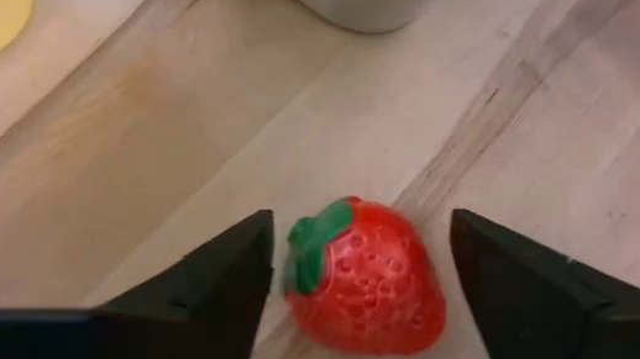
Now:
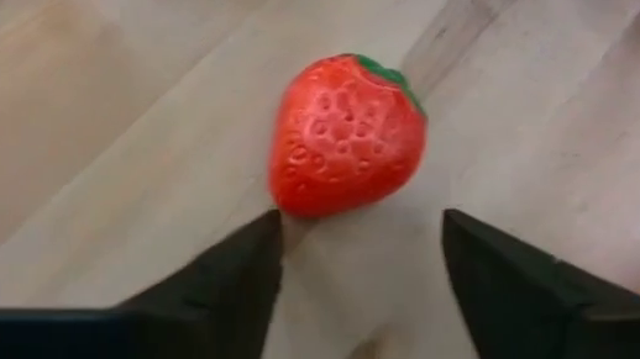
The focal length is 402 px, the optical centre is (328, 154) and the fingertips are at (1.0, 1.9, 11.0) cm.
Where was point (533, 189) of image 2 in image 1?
[580, 248]
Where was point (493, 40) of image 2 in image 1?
[541, 102]
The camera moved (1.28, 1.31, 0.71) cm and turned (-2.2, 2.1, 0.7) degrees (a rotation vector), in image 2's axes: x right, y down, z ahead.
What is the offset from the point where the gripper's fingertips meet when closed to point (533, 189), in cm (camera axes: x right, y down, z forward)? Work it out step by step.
Same point in image 1: (580, 248)
Lens distortion: small
With the camera's turn undone = (580, 248) rotated by (2.2, -2.1, -0.7) degrees = (559, 227)
Disparity in y = 227 - 189 = 38 px
Pixels from centre = 227 - 154 = 73 px
Depth = (focal length * move down - pixels from centre * move ahead) / disparity = (402 * 1.31 - 73 * 0.71) / 38 = (526.62 - 51.83) / 38 = 474.79 / 38 = 12.5 cm
Right of the camera = (x - centre x) * depth / focal length = (533 - 328) * 12.5 / 402 = 6.4 cm
Down from the camera = (y - centre y) * depth / focal length = (189 - 154) * 12.5 / 402 = 1.1 cm
From the fingertips = (right, down, depth) - fingertips = (6.4, 1.1, 12.5) - (1.0, 1.9, 11.0) = (5.4, -0.8, 1.5) cm
If I closed now, would that point be between the fingertips? no
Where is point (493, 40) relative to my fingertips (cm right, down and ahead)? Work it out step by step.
Same point in image 1: (541, 102)
Lens distortion: small
With the camera's turn undone = (541, 102) rotated by (2.2, -2.1, -0.7) degrees = (523, 85)
Disparity in y = 85 - 40 = 45 px
Pixels from centre = 85 - 154 = -69 px
Depth = (focal length * move down - pixels from centre * move ahead) / disparity = (402 * 1.31 - (-69) * 0.71) / 45 = (526.62 - (-48.99)) / 45 = 575.61 / 45 = 12.8 cm
Right of the camera = (x - centre x) * depth / focal length = (493 - 328) * 12.8 / 402 = 5.3 cm
Down from the camera = (y - centre y) * depth / focal length = (40 - 154) * 12.8 / 402 = -3.6 cm
From the fingertips = (right, down, depth) - fingertips = (5.3, -3.6, 12.8) - (1.0, 1.9, 11.0) = (4.3, -5.5, 1.8) cm
If I closed now, would that point be between the fingertips? no
